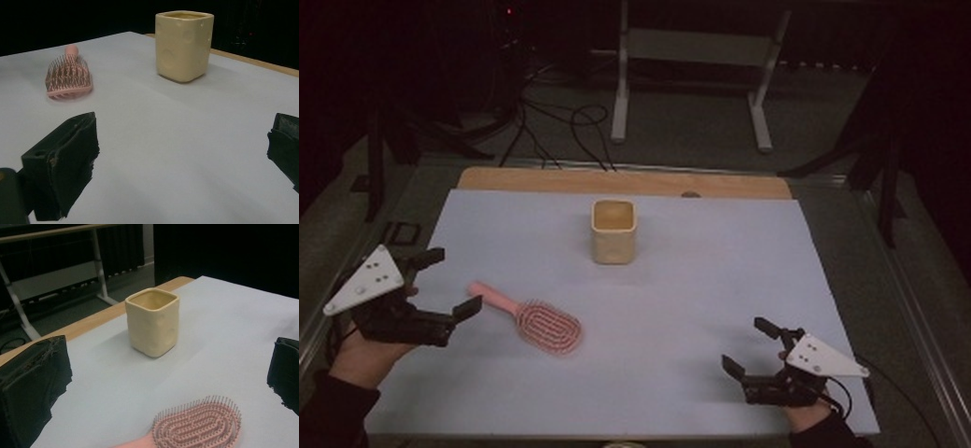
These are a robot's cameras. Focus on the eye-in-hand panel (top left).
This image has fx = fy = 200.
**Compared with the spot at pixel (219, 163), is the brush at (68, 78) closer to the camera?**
No.

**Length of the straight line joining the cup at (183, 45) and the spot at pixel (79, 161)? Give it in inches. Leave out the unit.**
11.3

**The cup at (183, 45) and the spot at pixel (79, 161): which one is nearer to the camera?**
spot at pixel (79, 161)

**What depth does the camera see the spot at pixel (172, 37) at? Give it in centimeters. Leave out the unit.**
32.8

